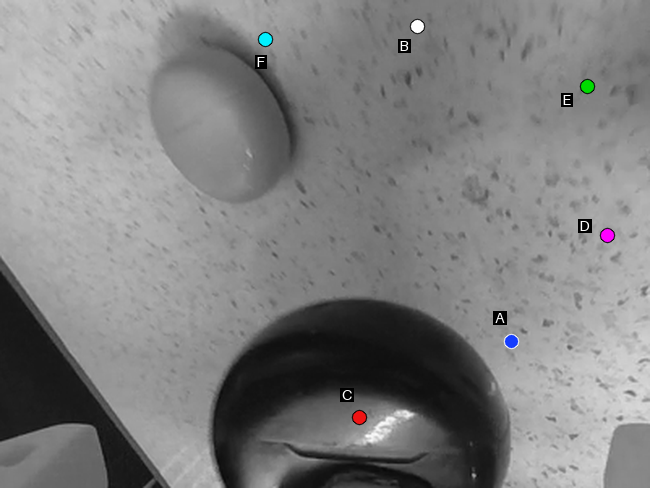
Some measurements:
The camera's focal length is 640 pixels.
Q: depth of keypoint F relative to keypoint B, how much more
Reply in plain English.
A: The difference in camera distance, keypoint F minus keypoint B, is 0.034 meters.
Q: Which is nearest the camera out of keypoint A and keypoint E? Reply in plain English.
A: Out of keypoint A and keypoint E, closest to the camera is keypoint E.
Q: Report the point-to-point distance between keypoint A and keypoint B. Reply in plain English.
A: The direct distance between keypoint A and keypoint B works out to 0.091 meters.
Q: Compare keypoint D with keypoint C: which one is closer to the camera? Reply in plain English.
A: When keypoint D and keypoint C are compared by distance to the camera, the closer is keypoint C.
